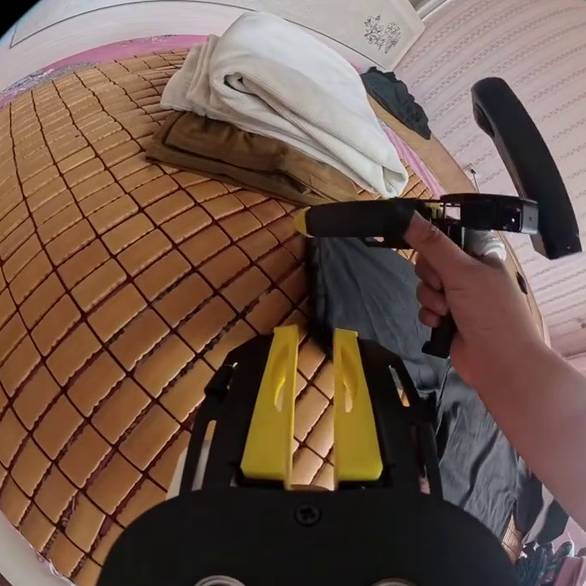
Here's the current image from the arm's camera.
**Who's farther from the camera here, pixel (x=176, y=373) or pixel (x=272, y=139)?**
pixel (x=272, y=139)

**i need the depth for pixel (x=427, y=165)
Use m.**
0.679 m

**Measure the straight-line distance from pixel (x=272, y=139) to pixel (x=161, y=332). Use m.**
0.231 m

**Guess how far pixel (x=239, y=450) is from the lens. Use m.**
0.060 m

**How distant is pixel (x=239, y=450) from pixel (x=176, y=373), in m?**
0.103 m

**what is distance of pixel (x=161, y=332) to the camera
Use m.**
0.149 m

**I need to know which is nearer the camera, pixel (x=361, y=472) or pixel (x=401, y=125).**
pixel (x=361, y=472)

